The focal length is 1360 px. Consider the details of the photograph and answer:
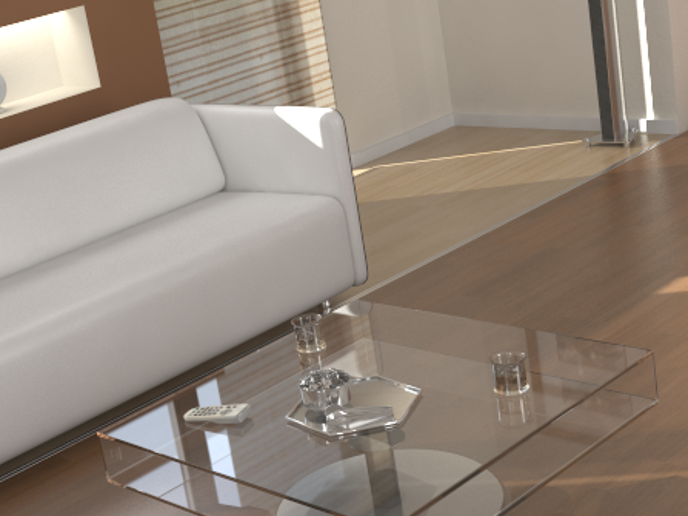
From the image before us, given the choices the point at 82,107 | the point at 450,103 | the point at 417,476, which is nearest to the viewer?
the point at 417,476

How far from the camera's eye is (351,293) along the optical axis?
4.69m

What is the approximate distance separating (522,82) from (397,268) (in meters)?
1.95

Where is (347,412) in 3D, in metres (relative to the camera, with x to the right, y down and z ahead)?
(0.01, 0.34, 3.00)

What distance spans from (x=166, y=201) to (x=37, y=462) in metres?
1.20

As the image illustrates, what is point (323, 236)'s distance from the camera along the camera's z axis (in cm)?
439

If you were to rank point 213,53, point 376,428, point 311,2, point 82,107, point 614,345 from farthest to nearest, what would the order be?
point 311,2
point 213,53
point 82,107
point 614,345
point 376,428

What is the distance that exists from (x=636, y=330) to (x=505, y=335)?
82 cm

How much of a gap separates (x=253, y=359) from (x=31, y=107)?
1.98m

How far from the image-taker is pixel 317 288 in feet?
14.4

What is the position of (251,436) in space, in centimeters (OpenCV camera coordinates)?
(-20, 39, 298)

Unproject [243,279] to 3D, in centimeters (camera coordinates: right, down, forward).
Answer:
(-31, 7, 416)

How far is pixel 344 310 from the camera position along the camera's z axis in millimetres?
3655

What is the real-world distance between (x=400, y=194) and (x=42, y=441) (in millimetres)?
2463

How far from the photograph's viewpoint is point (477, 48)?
260 inches

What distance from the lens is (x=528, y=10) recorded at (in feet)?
20.8

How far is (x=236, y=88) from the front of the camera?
18.9 feet

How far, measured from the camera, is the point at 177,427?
3.08m

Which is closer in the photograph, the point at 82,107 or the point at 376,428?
the point at 376,428

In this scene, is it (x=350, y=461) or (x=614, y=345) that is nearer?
(x=350, y=461)

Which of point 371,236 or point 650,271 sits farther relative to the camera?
point 371,236

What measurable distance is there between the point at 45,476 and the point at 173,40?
7.75 ft

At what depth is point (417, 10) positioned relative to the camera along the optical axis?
6573mm
